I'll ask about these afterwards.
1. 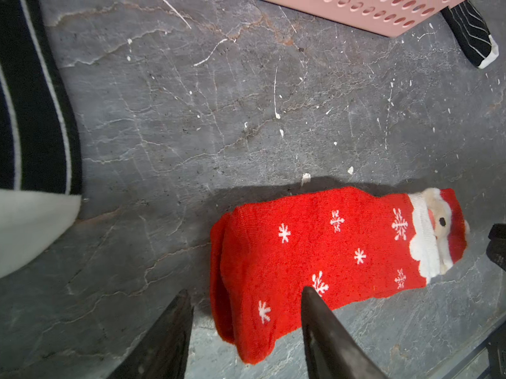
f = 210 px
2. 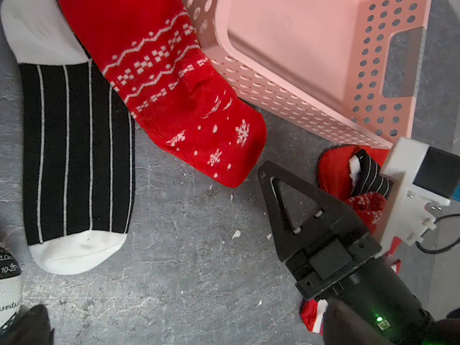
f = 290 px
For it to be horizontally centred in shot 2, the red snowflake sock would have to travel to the right.
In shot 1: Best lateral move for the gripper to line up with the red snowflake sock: right.
